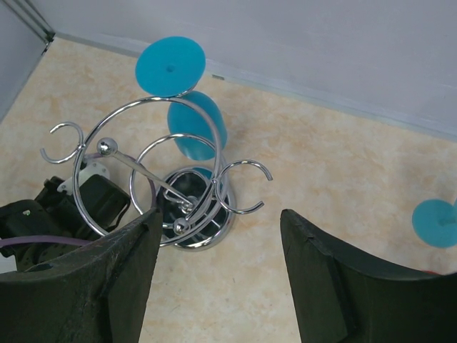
Estimate the blue disc at 170,66's real width, not how big it looks in the image.
A. 7.2 centimeters B. 4.7 centimeters

A.

